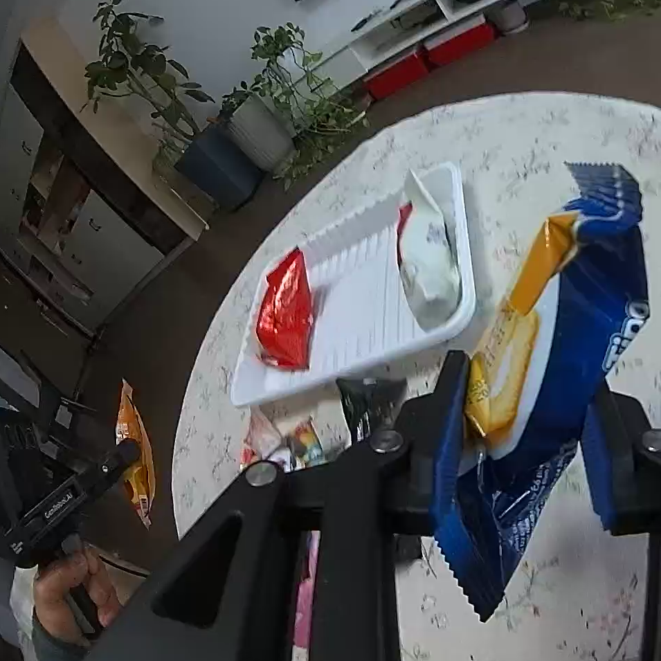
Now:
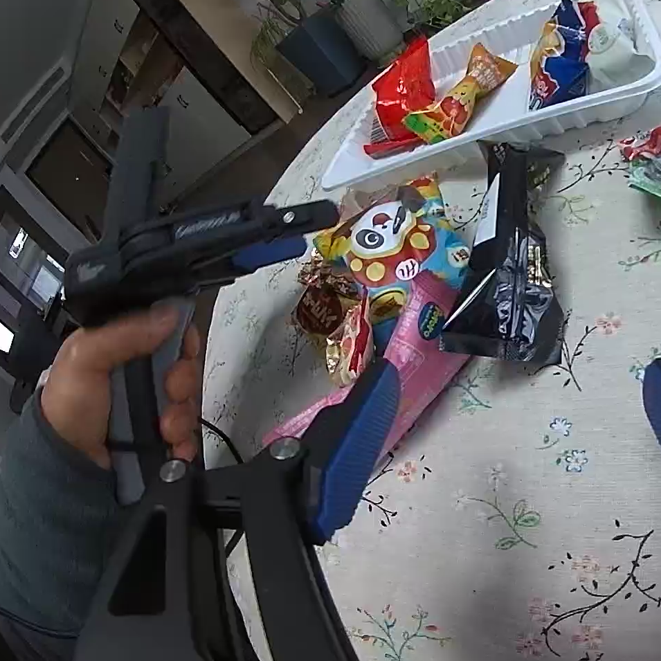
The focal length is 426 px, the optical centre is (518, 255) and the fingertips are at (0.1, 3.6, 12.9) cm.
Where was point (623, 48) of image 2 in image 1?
[422, 292]
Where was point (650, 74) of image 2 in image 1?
[456, 312]
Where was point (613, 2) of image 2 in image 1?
[427, 205]
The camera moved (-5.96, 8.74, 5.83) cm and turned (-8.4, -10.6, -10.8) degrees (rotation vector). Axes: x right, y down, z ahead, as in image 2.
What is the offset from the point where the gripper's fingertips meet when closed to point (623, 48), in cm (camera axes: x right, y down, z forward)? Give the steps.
In image 1: (422, 292)
Lens distortion: too large to triangulate
Estimated depth ≈ 20.0 cm
Right of the camera ≈ 5.5 cm
Down from the camera ≈ -10.9 cm
Offset = (right, down, depth) - fingertips = (5.5, -10.9, 20.0) - (0.1, 3.6, 12.9) = (5.4, -14.5, 7.1) cm
Between the fingers? no
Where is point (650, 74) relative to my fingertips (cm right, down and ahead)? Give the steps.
In image 1: (456, 312)
Lens distortion: too large to triangulate
Estimated depth ≈ 19.6 cm
Right of the camera ≈ 6.8 cm
Down from the camera ≈ -9.3 cm
Offset = (right, down, depth) - fingertips = (6.8, -9.3, 19.6) - (0.1, 3.6, 12.9) = (6.7, -12.9, 6.7) cm
Between the fingers? no
